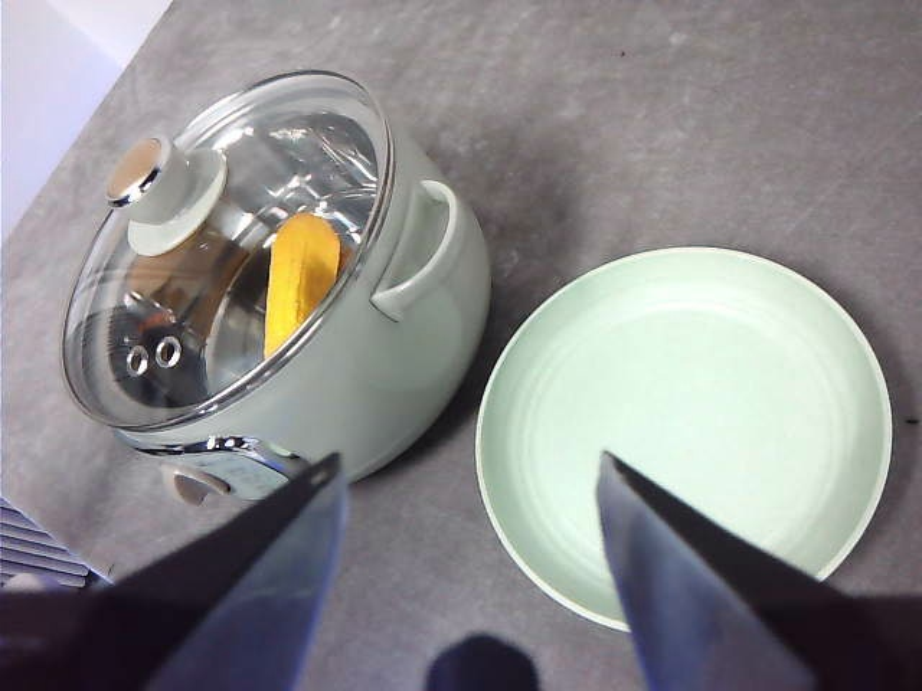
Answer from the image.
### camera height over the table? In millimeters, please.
337 mm

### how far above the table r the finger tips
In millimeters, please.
222 mm

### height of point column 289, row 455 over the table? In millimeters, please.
85 mm

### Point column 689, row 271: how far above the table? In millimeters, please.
20 mm

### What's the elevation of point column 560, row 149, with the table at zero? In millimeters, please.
0 mm

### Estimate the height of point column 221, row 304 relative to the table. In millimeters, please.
63 mm

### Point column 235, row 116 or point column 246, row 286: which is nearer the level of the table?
point column 246, row 286

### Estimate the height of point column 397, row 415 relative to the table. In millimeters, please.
56 mm

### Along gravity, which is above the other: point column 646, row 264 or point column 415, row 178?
point column 415, row 178

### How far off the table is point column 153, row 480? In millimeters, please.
0 mm

